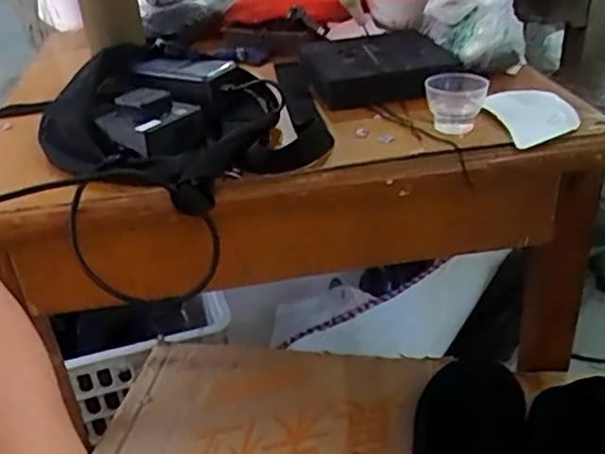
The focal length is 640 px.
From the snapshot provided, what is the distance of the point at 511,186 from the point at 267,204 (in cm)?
21.7

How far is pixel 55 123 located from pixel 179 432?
13.18 inches

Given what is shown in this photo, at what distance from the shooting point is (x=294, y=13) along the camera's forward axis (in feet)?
2.28

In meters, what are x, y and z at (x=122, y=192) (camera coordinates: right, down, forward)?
(-0.147, -0.028, 0.525)

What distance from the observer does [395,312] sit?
1029mm

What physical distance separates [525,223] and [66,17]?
780 mm

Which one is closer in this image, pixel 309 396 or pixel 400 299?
pixel 309 396

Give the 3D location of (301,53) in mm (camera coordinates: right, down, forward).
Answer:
(-1, -199, 734)

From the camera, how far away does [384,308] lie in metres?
1.05

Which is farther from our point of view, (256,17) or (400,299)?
(400,299)

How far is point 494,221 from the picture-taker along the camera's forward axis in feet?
1.95

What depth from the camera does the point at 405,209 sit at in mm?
563

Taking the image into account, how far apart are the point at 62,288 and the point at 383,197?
30.3cm

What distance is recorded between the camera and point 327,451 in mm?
624

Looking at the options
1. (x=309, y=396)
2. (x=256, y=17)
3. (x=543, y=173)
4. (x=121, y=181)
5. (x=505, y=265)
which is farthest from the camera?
(x=505, y=265)

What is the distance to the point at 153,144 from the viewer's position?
556mm

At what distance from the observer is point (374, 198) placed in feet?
1.81

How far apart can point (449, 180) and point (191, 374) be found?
37.9 cm

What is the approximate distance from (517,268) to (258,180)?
61.9cm

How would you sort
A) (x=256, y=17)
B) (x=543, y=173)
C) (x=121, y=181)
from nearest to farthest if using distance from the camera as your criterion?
(x=121, y=181)
(x=543, y=173)
(x=256, y=17)

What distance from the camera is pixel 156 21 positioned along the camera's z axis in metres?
0.90

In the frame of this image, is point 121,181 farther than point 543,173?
No

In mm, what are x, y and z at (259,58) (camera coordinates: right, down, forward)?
(-54, -214, 811)
